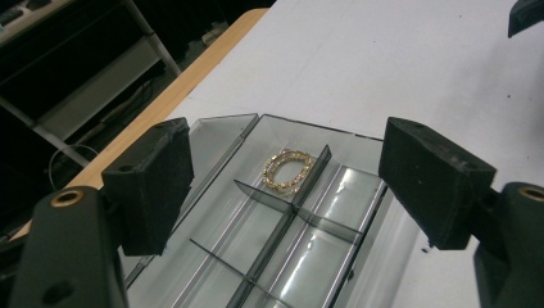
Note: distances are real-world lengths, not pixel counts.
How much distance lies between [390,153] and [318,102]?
207mm

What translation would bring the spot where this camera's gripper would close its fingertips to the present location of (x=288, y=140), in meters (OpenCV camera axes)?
(0.010, -0.008, 0.150)

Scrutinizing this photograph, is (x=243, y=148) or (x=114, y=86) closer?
(x=243, y=148)

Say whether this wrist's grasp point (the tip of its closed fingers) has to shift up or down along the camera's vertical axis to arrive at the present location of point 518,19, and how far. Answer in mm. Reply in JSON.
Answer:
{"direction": "up", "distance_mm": 78}

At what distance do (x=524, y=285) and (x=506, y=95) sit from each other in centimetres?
24.7

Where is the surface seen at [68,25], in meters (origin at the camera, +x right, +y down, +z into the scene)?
(-0.945, -0.600, 1.279)

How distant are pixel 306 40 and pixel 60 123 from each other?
1.448 m

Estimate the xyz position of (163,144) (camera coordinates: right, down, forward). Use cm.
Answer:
(-3.4, -0.3, 8.7)

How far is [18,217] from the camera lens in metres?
1.439

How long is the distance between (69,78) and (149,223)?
5.363 feet

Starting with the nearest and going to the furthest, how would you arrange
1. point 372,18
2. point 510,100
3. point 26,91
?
point 510,100
point 372,18
point 26,91

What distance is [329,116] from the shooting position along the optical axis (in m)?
0.285

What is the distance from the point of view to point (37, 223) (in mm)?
60

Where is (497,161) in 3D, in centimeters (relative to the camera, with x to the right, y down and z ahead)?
(16.4, 0.5, 20.1)

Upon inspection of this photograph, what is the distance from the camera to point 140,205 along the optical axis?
0.243 ft

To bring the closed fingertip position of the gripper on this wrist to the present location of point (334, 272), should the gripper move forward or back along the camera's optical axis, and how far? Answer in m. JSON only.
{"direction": "forward", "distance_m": 0.081}

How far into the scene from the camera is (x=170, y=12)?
6.176 ft

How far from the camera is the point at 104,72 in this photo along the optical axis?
145.7 centimetres

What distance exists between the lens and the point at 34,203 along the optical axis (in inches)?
53.72

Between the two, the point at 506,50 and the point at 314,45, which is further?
the point at 314,45

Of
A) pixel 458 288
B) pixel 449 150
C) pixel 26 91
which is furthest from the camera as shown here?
pixel 26 91

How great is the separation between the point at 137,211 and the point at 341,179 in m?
0.184

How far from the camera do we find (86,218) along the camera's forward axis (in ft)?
0.203

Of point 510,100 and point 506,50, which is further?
point 506,50

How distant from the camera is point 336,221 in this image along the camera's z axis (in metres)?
0.210

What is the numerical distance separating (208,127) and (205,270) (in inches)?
6.73

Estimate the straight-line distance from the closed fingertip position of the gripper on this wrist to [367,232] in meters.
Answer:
0.119
